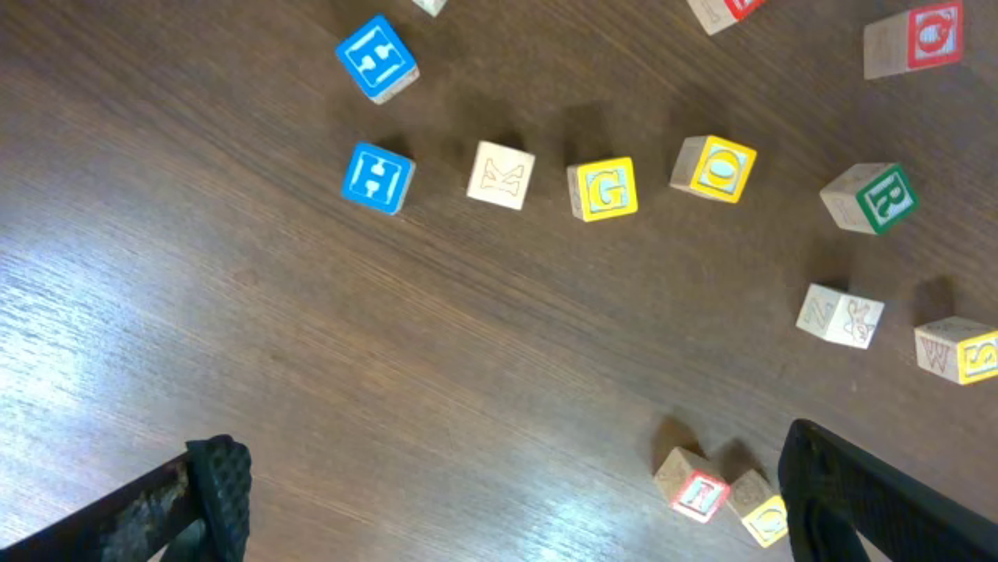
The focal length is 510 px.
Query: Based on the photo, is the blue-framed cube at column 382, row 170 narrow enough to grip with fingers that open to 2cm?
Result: No
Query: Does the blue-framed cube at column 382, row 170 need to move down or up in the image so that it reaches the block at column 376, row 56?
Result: Up
